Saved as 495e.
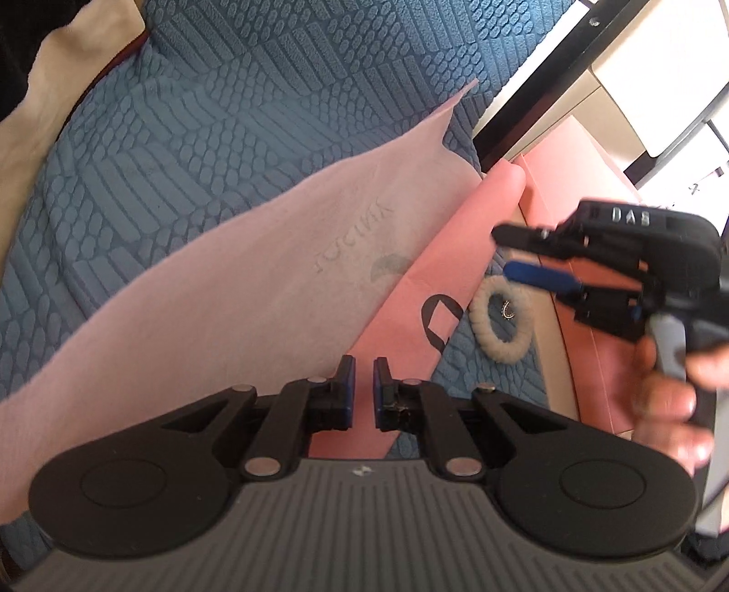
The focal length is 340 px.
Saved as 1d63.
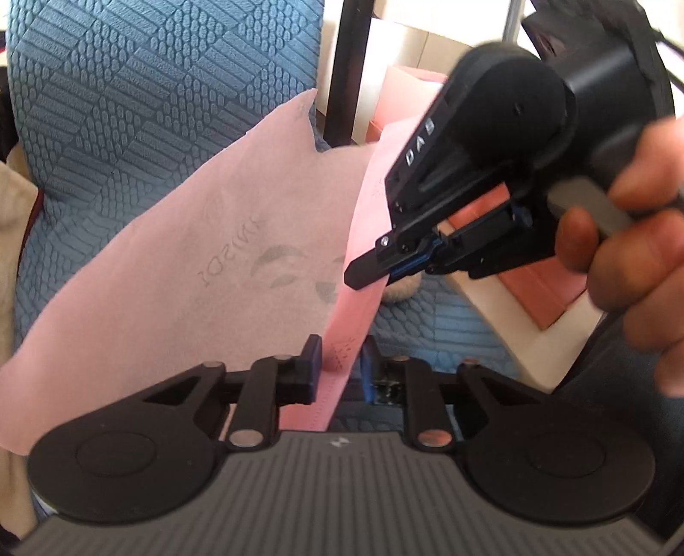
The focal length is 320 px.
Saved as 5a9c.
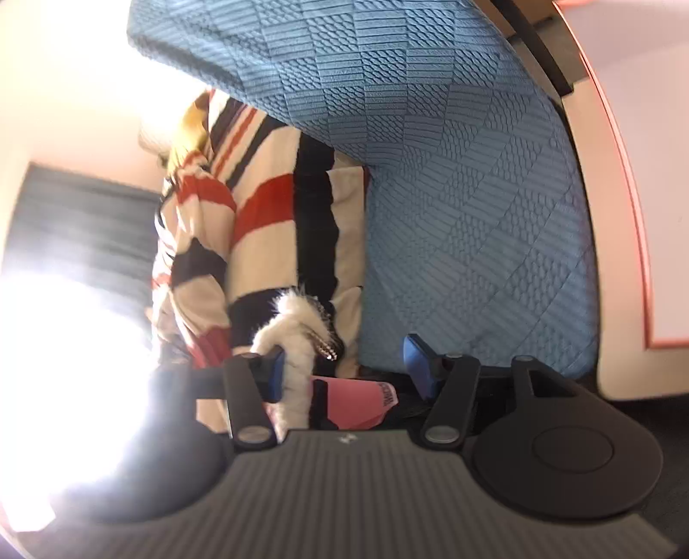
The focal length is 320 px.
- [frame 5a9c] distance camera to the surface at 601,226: 25.0 centimeters
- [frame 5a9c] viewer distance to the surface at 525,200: 33.3 centimeters
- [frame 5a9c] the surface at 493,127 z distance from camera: 38.5 centimeters
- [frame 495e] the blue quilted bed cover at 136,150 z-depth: 18.0 centimeters
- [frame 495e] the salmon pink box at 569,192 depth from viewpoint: 34.3 centimeters
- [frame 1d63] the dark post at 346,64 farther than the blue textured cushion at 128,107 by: 8.5 centimeters
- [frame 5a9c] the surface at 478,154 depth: 40.2 centimeters
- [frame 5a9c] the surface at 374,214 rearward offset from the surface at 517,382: 49.8 centimeters
